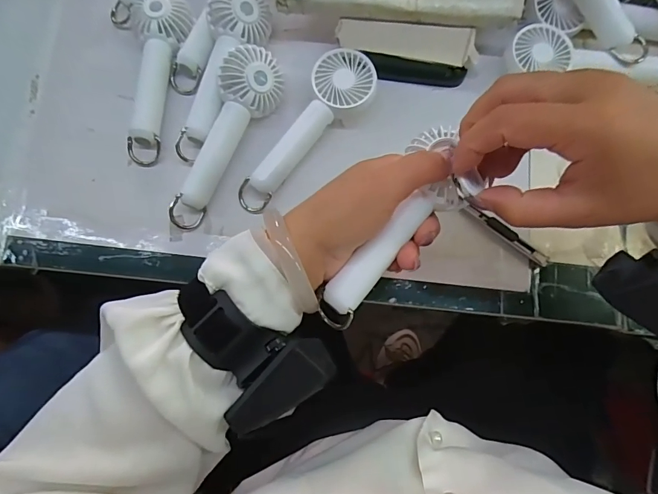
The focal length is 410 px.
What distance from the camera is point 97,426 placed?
8.84 inches

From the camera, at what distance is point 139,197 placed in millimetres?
362

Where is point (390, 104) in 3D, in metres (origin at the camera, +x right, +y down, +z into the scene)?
(0.058, -0.134, 0.383)

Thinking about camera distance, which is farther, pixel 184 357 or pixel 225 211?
pixel 225 211

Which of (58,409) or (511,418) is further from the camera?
(511,418)

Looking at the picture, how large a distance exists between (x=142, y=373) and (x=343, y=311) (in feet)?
0.401

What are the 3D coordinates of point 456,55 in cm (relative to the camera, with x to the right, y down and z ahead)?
(11.1, -16.7, 35.8)

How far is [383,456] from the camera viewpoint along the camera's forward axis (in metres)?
0.241

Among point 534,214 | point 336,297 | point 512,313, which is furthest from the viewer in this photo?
point 512,313

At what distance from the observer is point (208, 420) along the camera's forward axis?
0.244 meters

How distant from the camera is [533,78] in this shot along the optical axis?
0.207 meters

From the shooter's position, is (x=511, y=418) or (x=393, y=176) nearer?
(x=393, y=176)

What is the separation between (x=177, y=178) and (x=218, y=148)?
1.89 inches

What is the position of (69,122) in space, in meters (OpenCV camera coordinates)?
(-0.240, -0.115, 0.378)

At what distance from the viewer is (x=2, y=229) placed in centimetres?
35.7

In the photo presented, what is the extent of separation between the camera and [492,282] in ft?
1.150

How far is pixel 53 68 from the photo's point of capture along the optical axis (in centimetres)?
39.2

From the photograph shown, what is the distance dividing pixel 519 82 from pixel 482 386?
40.2 cm

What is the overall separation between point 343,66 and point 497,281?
0.229m

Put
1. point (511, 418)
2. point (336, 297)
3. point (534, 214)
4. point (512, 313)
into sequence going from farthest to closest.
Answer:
point (511, 418)
point (512, 313)
point (336, 297)
point (534, 214)

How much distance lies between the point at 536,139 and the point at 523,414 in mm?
403

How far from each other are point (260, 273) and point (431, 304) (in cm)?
17.3

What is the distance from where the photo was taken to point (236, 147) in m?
0.360
